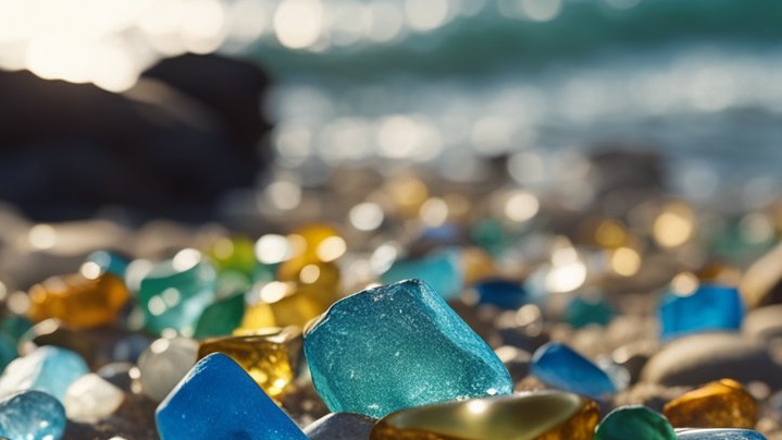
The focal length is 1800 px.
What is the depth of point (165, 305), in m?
0.362
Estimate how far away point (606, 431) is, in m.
0.251
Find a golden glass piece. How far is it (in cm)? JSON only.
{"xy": [489, 439], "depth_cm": 24.2}
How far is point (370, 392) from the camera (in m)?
0.274
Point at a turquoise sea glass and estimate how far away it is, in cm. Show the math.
Pixel: (398, 353)
Edge pixels: (306, 345), (507, 369)
Apparent size = √((507 - 306)² + (369 - 345)²) = 202 px
Real size ≈ 3.0 cm
Depth = focal length · real size / apparent size = 1800 · 3.0 / 202 = 26.7 cm
